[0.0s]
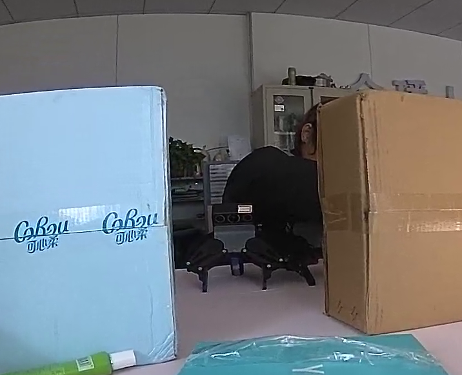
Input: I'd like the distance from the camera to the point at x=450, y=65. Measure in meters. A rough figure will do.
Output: 4.47 m
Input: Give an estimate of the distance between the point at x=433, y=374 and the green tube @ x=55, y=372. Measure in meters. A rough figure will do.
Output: 0.32 m
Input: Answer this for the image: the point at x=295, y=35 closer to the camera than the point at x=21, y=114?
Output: no
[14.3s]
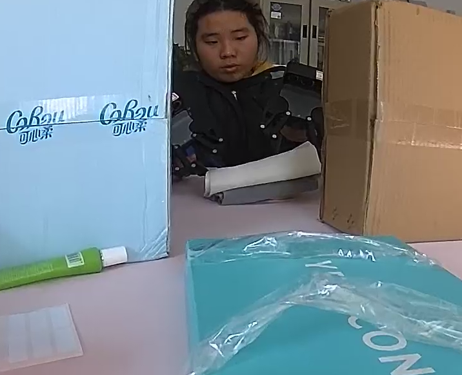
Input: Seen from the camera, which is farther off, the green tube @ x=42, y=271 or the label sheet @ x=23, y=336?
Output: the green tube
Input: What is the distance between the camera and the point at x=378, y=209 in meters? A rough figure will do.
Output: 0.50 m
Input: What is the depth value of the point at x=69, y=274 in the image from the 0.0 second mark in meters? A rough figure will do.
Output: 0.42 m
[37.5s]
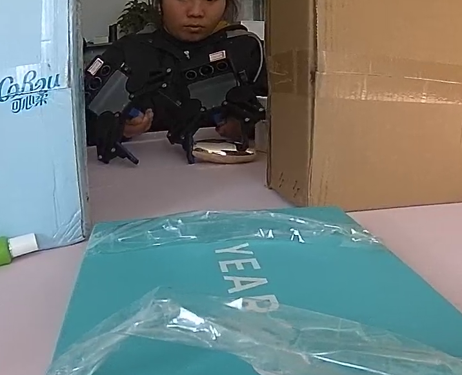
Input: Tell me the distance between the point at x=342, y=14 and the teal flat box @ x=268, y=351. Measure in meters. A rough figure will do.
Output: 0.33 m
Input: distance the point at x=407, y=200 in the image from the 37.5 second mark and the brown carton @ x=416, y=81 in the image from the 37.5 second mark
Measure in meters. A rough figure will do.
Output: 0.13 m
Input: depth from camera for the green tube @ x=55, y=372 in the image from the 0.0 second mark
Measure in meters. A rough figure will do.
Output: 0.39 m
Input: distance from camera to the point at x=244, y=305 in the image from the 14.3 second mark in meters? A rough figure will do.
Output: 0.27 m
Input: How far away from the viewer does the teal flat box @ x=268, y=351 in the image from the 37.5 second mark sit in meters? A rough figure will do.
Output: 0.18 m
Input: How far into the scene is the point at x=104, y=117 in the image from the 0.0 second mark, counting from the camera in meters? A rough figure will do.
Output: 0.44 m
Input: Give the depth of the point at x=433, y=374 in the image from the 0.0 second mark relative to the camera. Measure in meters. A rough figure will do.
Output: 0.29 m
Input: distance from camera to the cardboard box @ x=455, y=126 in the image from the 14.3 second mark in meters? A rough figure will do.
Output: 0.50 m
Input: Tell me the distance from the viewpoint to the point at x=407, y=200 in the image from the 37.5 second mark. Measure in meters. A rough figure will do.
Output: 0.48 m
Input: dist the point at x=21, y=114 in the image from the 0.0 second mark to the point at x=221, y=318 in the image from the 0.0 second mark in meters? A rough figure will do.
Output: 0.36 m
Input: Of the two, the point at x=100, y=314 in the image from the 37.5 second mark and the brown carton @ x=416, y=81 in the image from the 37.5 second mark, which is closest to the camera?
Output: the point at x=100, y=314 in the image from the 37.5 second mark
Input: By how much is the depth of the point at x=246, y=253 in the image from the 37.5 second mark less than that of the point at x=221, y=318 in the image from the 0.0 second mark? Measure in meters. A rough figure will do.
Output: 0.33 m
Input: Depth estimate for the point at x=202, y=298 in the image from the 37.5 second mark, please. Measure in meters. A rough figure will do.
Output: 0.23 m
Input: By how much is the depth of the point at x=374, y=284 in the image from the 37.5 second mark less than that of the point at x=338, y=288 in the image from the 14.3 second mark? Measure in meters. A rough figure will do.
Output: 0.05 m
